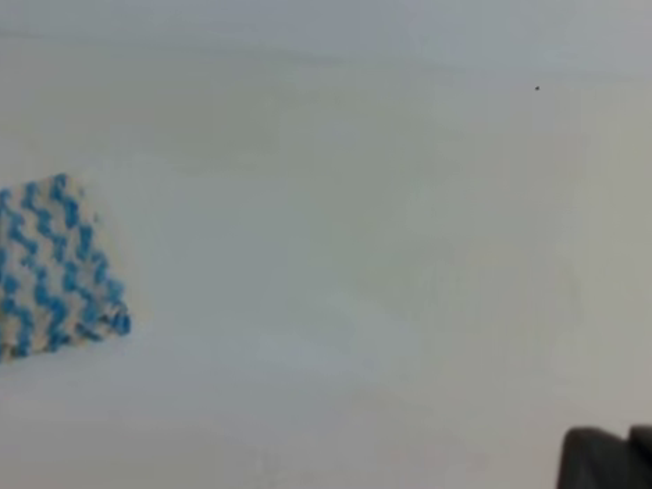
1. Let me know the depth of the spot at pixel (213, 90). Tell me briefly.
The distance from the camera to the spot at pixel (213, 90) is 20.9 in.
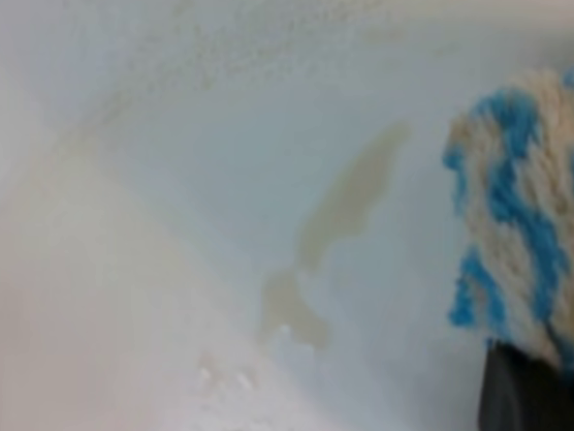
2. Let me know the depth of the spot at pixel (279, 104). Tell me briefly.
The distance from the camera to the spot at pixel (279, 104) is 6.4 in.
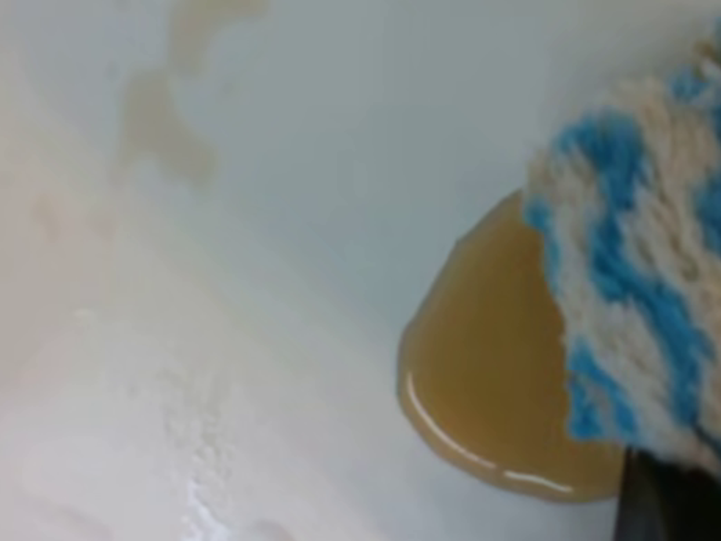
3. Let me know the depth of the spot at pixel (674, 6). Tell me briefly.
The distance from the camera to the spot at pixel (674, 6) is 4.8 in.
